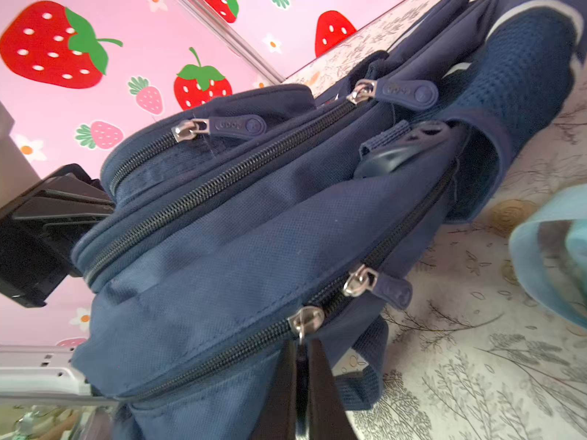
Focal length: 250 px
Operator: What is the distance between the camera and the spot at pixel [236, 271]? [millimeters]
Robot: Roughly 103 mm from the viewpoint.
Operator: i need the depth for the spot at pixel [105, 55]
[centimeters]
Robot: The spot at pixel [105, 55] sits about 62.6 cm away.
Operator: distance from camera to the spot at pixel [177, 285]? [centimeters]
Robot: Roughly 11.0 cm.
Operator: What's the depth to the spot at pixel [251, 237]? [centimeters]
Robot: Looks like 11.0 cm.
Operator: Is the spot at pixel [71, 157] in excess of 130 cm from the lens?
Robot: nope
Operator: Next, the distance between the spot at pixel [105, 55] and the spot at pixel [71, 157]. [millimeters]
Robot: ~253 mm
